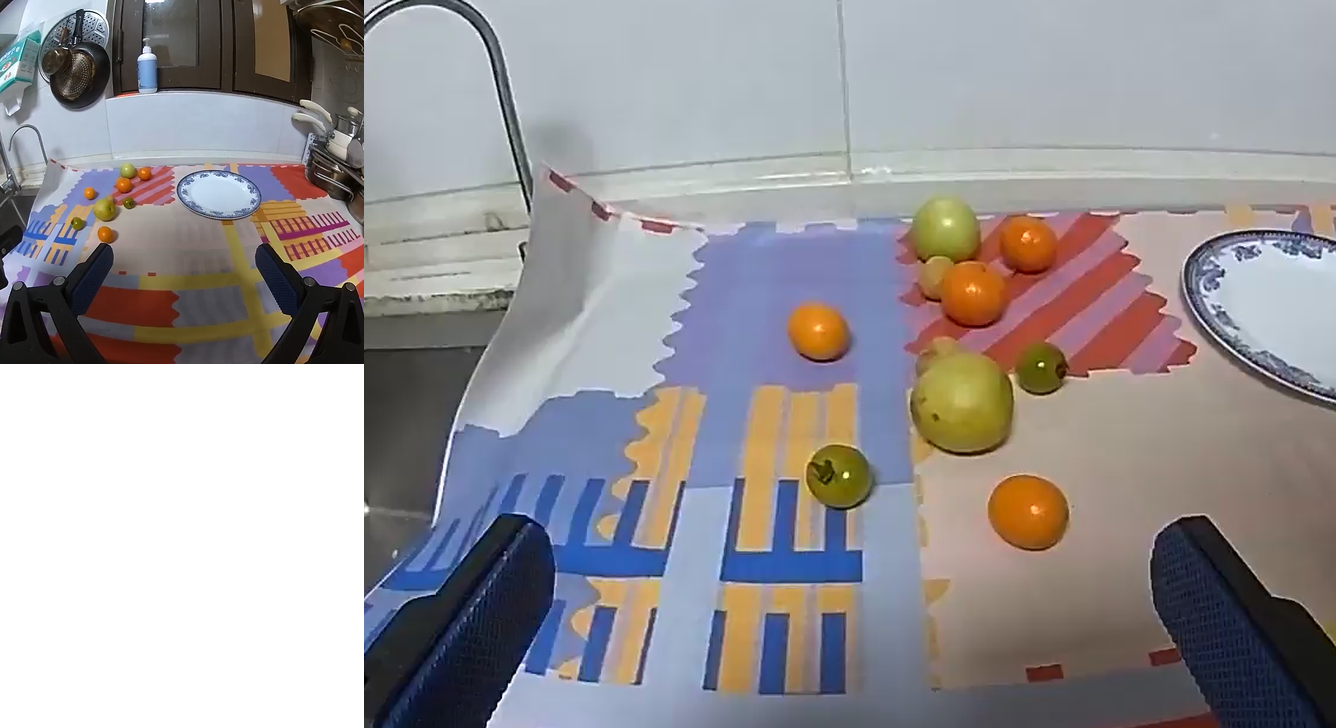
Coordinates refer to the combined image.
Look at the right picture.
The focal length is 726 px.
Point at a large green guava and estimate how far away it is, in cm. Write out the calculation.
Position in the image: (963, 403)
Opposite edges: (911, 388), (1012, 412)
Size in the image = sqrt((1012 - 911)**2 + (412 - 388)**2) = 104 px
True size ~ 4.9 cm
Distance from the camera = focal length * true size / size in the image = 726 * 4.9 / 104 = 34.2 cm
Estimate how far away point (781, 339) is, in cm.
44.5
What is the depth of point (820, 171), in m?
0.548
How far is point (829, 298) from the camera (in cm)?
48.0
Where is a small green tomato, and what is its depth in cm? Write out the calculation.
Position in the image: (838, 476)
Opposite edges: (815, 451), (865, 501)
Size in the image = sqrt((865 - 815)**2 + (501 - 451)**2) = 71 px
True size ~ 3.2 cm
Distance from the camera = focal length * true size / size in the image = 726 * 3.2 / 71 = 32.7 cm
